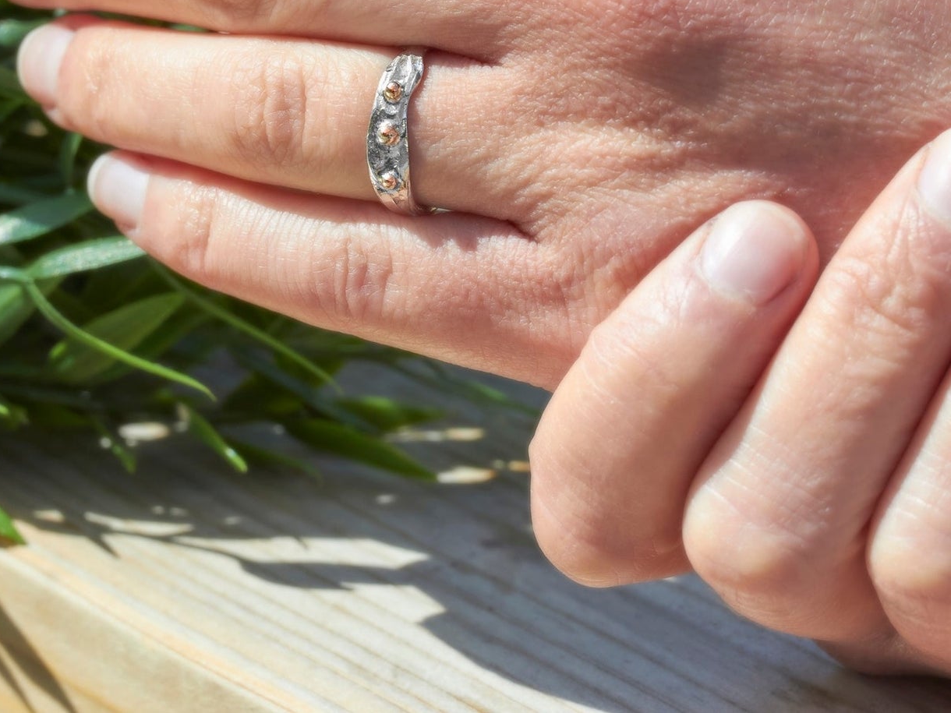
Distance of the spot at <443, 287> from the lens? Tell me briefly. It's 272 millimetres away.
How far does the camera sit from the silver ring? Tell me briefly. It's roughly 270 millimetres from the lens.
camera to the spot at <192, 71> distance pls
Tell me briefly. 286 millimetres from the camera.
